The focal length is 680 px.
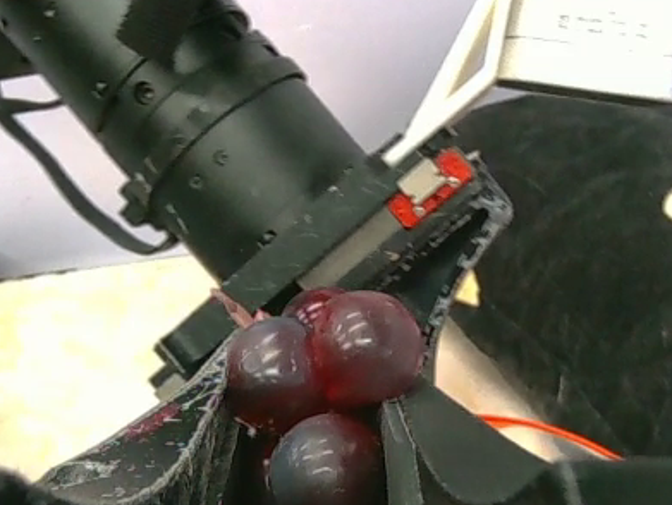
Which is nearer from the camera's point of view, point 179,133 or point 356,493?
point 356,493

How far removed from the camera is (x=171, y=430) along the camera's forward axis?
0.297 ft

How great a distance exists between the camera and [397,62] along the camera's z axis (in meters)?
0.690

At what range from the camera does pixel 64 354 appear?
567 millimetres

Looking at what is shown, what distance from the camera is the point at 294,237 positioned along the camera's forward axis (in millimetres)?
159

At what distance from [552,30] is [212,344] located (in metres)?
0.109

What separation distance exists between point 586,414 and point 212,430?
1.301 ft

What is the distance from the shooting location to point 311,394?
0.104 m

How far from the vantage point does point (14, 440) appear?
0.494 m

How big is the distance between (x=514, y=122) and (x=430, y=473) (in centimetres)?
51.4

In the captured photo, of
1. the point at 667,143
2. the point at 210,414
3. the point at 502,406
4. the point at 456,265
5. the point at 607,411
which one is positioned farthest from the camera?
the point at 502,406

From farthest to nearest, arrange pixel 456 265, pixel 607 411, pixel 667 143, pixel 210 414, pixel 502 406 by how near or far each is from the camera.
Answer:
pixel 502 406
pixel 667 143
pixel 607 411
pixel 456 265
pixel 210 414

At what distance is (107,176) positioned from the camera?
66.9 centimetres

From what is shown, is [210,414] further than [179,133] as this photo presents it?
No

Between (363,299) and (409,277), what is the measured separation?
7.2cm

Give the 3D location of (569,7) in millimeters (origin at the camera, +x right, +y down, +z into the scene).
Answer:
(52, -55, 150)

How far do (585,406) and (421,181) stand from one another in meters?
0.339

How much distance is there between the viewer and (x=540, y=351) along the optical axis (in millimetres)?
479

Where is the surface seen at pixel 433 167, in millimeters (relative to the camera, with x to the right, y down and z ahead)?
(22, -19, 154)

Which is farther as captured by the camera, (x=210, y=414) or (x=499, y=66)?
(x=499, y=66)

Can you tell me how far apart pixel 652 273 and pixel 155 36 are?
348 mm

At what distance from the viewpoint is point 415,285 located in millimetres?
177

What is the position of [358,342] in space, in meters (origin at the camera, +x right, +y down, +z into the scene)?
(0.003, 0.014, 0.102)
